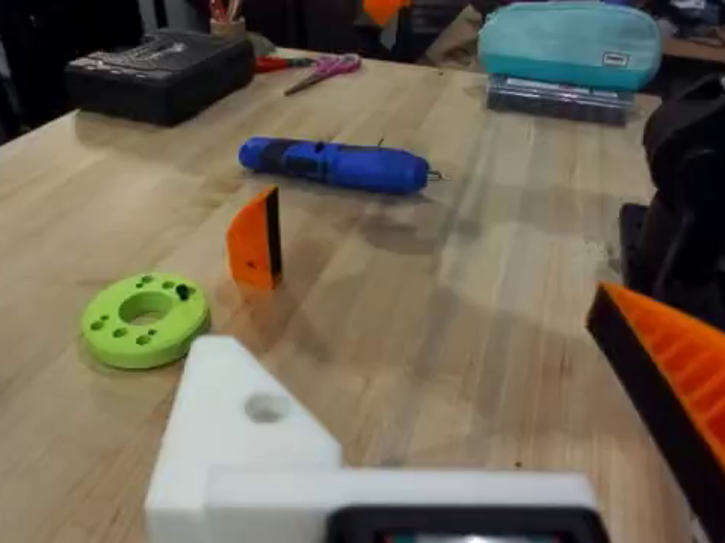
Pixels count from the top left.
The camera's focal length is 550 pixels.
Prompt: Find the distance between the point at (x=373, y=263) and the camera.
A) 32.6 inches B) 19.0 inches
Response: B

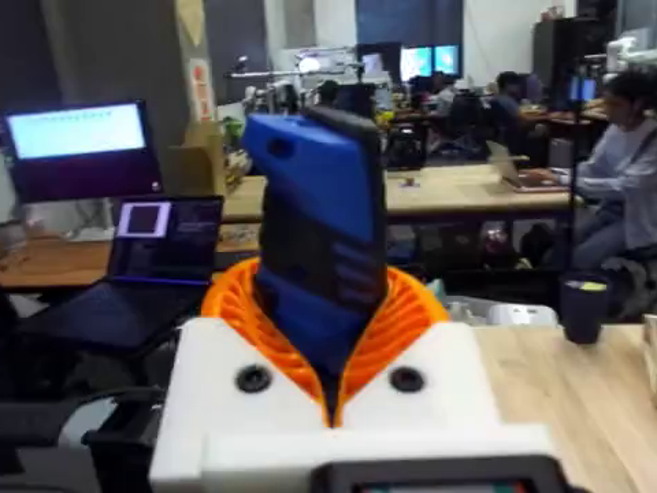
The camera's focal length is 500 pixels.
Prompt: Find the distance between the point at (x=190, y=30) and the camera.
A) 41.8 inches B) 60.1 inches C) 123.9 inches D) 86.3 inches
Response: C

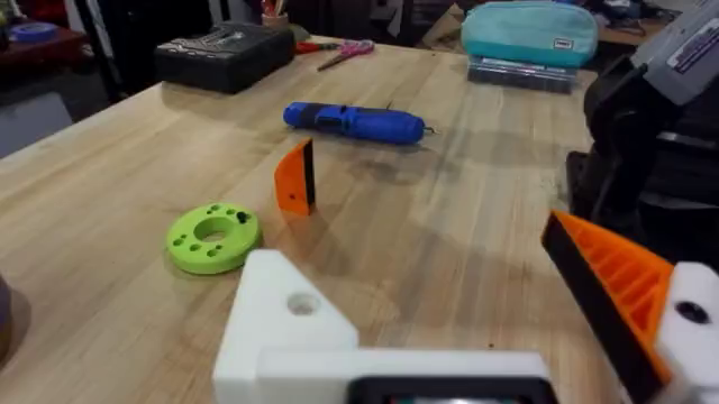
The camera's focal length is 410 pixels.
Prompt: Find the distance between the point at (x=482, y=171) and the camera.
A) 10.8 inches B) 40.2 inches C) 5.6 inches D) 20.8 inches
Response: D

